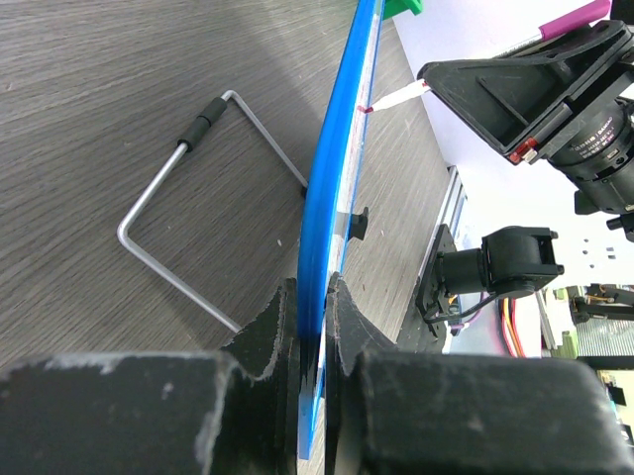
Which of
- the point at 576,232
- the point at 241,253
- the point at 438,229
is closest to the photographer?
the point at 241,253

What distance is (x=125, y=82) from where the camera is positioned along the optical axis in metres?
0.21

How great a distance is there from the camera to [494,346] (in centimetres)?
78.5

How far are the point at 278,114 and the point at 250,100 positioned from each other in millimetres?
34

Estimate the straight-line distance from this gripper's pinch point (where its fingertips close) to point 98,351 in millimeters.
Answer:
107

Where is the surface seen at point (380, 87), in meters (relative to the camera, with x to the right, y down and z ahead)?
(0.087, -0.211, 0.536)

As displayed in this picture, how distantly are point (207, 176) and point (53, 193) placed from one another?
9.2cm

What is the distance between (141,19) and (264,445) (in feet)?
0.85

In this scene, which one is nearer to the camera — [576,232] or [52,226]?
[52,226]

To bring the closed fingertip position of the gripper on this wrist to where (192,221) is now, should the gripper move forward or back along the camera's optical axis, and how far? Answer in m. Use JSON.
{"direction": "forward", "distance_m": 0.085}

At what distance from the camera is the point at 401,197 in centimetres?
51.9

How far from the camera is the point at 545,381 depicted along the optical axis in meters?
0.03

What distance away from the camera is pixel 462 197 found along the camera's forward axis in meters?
0.77

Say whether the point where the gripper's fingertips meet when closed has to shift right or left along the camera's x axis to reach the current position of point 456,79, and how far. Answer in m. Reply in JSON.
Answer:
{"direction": "right", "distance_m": 0.099}

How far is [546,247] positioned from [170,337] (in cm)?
45.3

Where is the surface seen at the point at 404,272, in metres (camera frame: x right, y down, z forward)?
(0.107, 0.041, 0.483)

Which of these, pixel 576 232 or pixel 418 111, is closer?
pixel 418 111

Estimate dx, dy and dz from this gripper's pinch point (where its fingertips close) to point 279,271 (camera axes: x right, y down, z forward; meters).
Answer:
(-0.025, 0.006, 0.141)

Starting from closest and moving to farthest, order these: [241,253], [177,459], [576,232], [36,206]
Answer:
[177,459], [36,206], [241,253], [576,232]

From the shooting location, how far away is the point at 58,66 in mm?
187

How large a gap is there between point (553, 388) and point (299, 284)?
2.95 inches

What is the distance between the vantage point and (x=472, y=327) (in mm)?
675

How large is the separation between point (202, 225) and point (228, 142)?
67 millimetres

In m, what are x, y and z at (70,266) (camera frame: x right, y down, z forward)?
(-0.112, 0.012, 0.175)

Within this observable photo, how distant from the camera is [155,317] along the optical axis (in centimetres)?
20.4

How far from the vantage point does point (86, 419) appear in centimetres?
3.1
